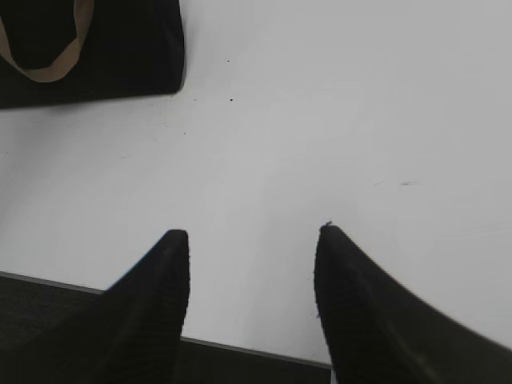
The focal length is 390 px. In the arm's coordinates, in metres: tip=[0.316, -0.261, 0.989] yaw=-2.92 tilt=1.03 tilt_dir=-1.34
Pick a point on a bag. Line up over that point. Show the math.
Bag: at (96, 40)
Spot straight below the gripper: (251, 369)
Error right in the picture ≈ -0.151 m
Error up in the picture ≈ 0.287 m
Picture right, in the arm's axes = (cos(yaw), sin(yaw)) = (cos(-2.92), sin(-2.92)) = (-0.976, -0.220)
Picture up, in the arm's axes = (-sin(yaw), cos(yaw)) = (0.220, -0.976)
Move = error right · picture right + error up · picture up = -0.151 · (-0.976, -0.220) + 0.287 · (0.220, -0.976) = (0.211, -0.247) m
New position = tip + move = (0.316, -0.261) + (0.211, -0.247) = (0.527, -0.508) m
Distance to move = √(0.211² + (-0.247)²) = 0.325 m
Lined up before the move (within 0.02 m)? 0.325 ≥ 0.02, so no
